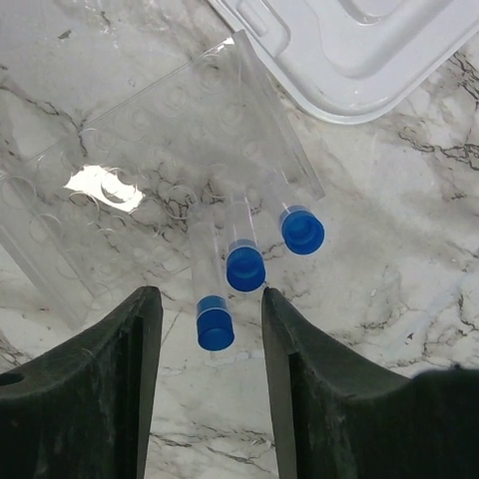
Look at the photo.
The distance from the camera to the lid at (348, 52) is 0.187 meters.
To line the gripper up with the lid at (348, 52), it needs to move 0.059 meters to the right.
To reach the blue cap at (301, 229), the hand has to go right.
